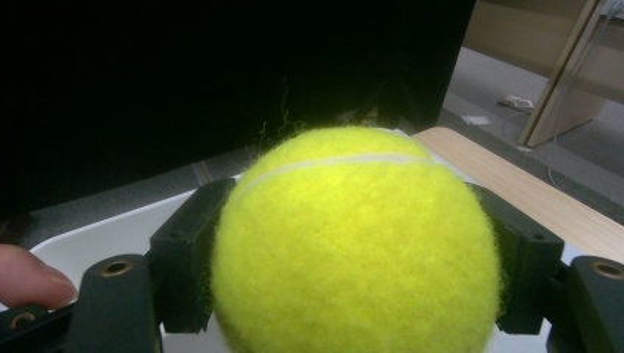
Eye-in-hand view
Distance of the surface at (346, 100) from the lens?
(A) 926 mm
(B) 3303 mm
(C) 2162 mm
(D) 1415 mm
D
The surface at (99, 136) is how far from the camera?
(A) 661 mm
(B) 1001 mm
B
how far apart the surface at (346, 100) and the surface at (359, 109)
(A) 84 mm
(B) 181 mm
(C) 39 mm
A
